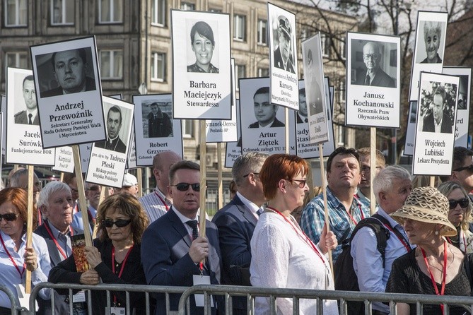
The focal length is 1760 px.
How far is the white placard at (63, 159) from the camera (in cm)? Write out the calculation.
Endpoints: (63, 146), (63, 172)
Real size ≈ 32.6 cm
Size in the image = 172 - 146 = 26 px
Depth = focal length · real size / size in the image = 1760 · 32.6 / 26 = 2206.8 cm
